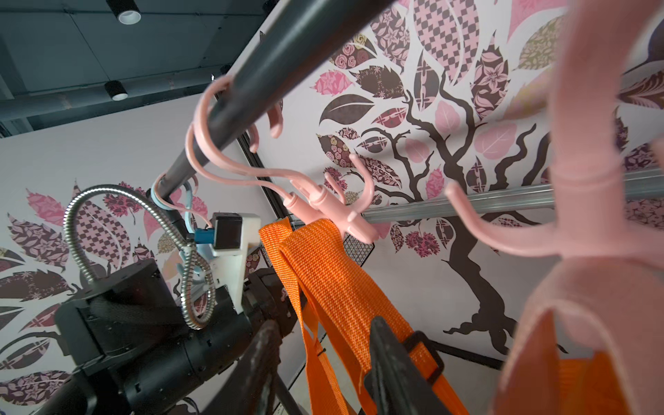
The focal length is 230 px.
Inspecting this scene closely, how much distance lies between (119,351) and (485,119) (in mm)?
569

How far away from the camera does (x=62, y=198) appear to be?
1.751 feet

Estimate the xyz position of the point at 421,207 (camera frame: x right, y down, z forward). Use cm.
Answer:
(23.1, 1.7, 54.9)

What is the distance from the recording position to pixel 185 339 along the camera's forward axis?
0.217 m

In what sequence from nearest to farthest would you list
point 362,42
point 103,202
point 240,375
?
point 240,375, point 362,42, point 103,202

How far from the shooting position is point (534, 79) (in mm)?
357

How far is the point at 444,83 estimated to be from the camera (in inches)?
16.57

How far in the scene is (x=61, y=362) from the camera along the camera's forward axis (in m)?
0.500

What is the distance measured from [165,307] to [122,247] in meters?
0.535

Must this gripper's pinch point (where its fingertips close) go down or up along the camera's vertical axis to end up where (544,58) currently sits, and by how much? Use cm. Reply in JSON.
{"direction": "up", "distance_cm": 24.3}

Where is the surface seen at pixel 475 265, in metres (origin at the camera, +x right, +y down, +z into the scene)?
(0.366, 0.149, 0.560)

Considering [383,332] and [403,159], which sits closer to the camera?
[383,332]

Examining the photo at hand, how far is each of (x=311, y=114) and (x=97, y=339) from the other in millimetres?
564

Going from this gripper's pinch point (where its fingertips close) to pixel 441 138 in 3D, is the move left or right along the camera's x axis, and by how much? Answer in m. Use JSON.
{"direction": "right", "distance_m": 0.237}

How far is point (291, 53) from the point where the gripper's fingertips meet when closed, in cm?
9.7

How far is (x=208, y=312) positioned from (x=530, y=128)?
20.80 inches

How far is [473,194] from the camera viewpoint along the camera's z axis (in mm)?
482

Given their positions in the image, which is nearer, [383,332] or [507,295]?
[383,332]

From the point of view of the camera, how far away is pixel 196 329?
223 millimetres

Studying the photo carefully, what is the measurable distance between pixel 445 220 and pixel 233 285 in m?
0.501

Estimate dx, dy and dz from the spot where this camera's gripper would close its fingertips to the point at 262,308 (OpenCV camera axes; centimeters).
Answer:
(-6.3, 5.2, 14.0)

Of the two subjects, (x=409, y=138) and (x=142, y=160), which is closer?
(x=409, y=138)

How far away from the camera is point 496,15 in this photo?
1.130 ft

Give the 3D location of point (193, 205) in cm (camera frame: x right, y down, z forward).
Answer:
(-40.3, 1.8, 71.8)

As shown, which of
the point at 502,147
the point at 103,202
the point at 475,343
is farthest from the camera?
the point at 475,343

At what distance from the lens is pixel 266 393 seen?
0.080 meters

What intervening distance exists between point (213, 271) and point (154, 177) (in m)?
0.572
